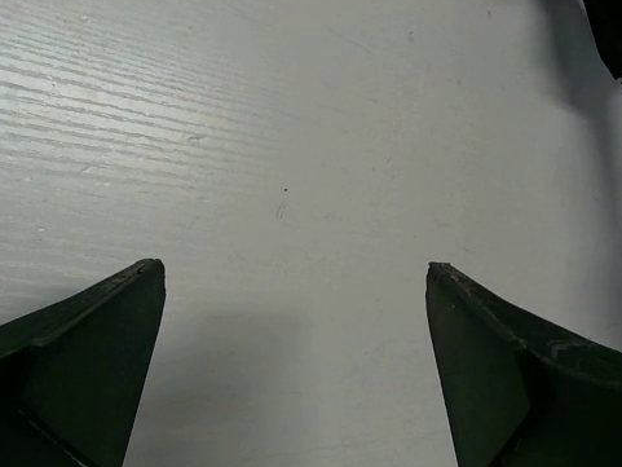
what is distance of the surface at (436, 285) to the camera 13.5 cm
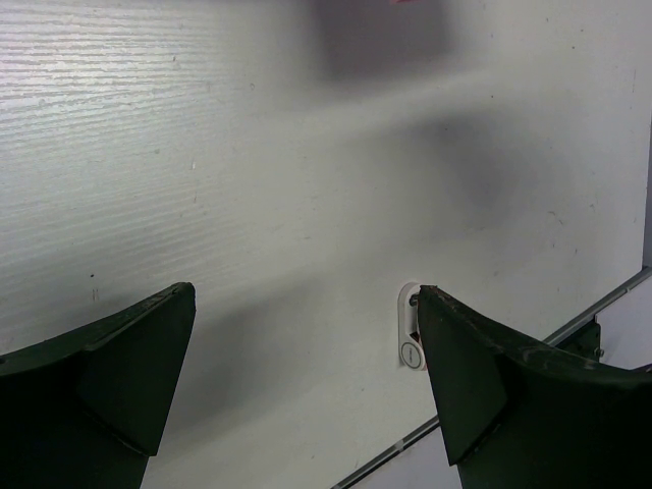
what is distance of the surface at (512, 474) to the camera 7.8 cm
